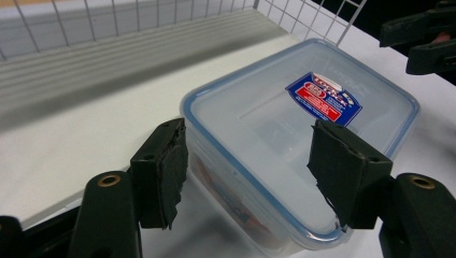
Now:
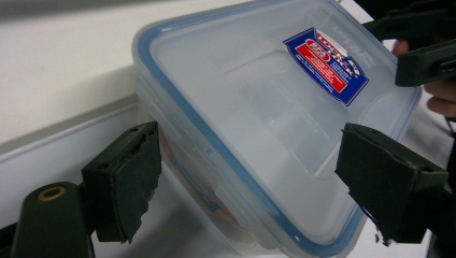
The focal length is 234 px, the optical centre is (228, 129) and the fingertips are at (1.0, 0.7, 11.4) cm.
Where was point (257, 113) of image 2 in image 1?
[267, 144]
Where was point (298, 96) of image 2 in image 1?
[298, 128]
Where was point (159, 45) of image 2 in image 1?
[197, 105]
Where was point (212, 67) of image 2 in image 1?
[232, 115]
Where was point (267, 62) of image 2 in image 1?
[271, 106]
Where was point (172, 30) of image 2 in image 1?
[205, 93]
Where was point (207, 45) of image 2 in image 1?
[228, 100]
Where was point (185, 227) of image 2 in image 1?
[222, 234]
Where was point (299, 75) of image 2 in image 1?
[299, 112]
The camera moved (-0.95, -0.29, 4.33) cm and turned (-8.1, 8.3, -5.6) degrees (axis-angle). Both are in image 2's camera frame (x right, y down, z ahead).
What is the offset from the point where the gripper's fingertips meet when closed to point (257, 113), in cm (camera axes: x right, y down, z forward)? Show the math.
Match in image 1: (267, 144)
Lens distortion: small
Without the rotation = (267, 144) rotated by (8.1, -8.3, 5.6) degrees = (233, 113)
Disparity in x = 233 - 257 = -24 px
Pixels from centre = 233 - 228 = 5 px
Depth = (focal length * move right - pixels from centre * move ahead) / disparity = (234 * (-0.95) - 5 * 4.33) / (-24) = (-222.3 - 21.65) / (-24) = -243.95 / (-24) = 10.2 cm
Right of the camera = (x - centre x) * depth / focal length = (257 - 228) * 10.2 / 234 = 1.3 cm
Down from the camera = (y - centre y) * depth / focal length = (113 - 129) * 10.2 / 234 = -0.7 cm
Offset = (right, down, depth) - fingertips = (1.3, -0.7, 10.2) - (1.0, 0.7, 11.4) = (0.3, -1.4, -1.2) cm
Would closing now pinch that exact spot? maybe
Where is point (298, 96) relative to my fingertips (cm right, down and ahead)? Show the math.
Match in image 1: (298, 128)
Lens distortion: small
Without the rotation = (298, 128) rotated by (8.1, -8.3, 5.6) degrees = (264, 100)
Disparity in x = 264 - 298 = -34 px
Pixels from centre = 264 - 228 = 36 px
Depth = (focal length * move right - pixels from centre * move ahead) / disparity = (234 * (-0.95) - 36 * 4.33) / (-34) = (-222.3 - 155.88) / (-34) = -378.18 / (-34) = 11.1 cm
Right of the camera = (x - centre x) * depth / focal length = (298 - 228) * 11.1 / 234 = 3.3 cm
Down from the camera = (y - centre y) * depth / focal length = (96 - 129) * 11.1 / 234 = -1.6 cm
Offset = (right, down, depth) - fingertips = (3.3, -1.6, 11.1) - (1.0, 0.7, 11.4) = (2.3, -2.3, -0.3) cm
Would closing now pinch that exact spot? no
